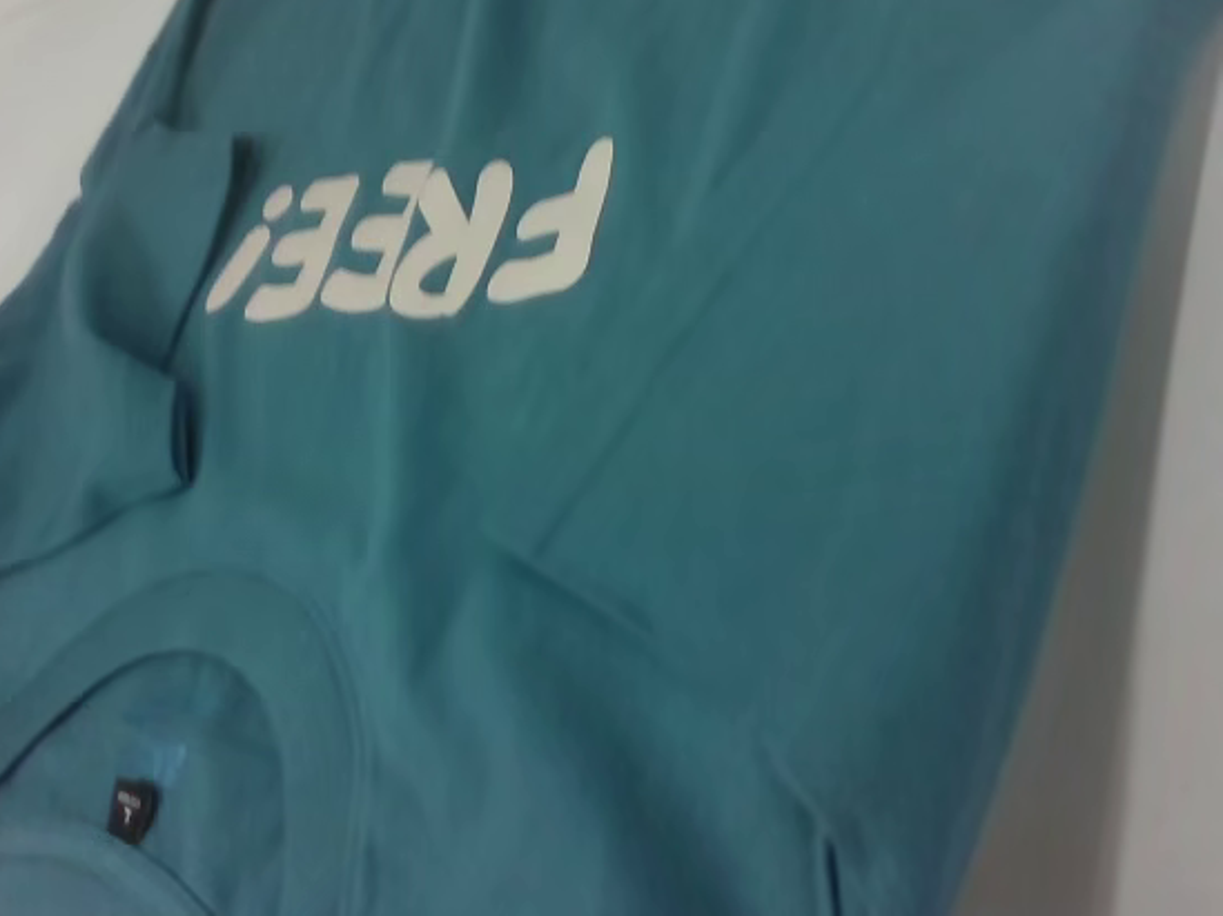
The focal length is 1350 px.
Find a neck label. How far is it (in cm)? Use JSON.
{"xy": [132, 807], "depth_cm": 35.9}
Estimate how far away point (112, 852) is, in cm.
35.5
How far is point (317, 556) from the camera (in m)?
0.36
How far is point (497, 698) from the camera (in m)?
0.29
